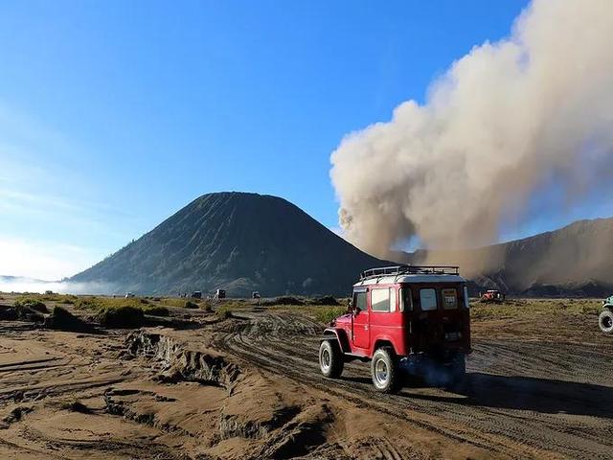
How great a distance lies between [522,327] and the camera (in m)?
28.1

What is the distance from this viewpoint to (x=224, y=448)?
29.3ft

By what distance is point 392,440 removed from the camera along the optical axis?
7.74 metres

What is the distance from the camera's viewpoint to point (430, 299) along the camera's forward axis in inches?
448

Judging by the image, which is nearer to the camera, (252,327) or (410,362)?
(410,362)

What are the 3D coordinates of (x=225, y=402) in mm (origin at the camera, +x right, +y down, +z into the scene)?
(-1846, 3944, 11438)

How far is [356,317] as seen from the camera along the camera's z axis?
1288cm

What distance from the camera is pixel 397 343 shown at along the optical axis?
11.2 m

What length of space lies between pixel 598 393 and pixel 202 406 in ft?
29.9

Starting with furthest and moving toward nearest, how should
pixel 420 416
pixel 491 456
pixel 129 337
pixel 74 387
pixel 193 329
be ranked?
pixel 193 329 → pixel 129 337 → pixel 74 387 → pixel 420 416 → pixel 491 456

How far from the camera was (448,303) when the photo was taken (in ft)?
37.9

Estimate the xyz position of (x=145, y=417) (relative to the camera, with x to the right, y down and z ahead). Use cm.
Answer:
(-379, 439, 1177)

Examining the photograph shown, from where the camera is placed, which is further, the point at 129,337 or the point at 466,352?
the point at 129,337

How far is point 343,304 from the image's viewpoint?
6994cm

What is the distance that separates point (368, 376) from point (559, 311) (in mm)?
31725

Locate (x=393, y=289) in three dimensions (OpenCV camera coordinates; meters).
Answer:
(1.98, 1.37, 11.47)

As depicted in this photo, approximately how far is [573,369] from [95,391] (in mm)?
13905

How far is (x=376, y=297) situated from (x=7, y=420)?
9130 mm

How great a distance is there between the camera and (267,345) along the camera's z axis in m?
21.8

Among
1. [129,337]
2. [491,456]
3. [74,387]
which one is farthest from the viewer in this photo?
[129,337]

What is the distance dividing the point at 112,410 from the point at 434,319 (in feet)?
26.9

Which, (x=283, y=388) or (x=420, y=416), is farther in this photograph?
(x=283, y=388)

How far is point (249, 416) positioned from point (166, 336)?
13.4 m
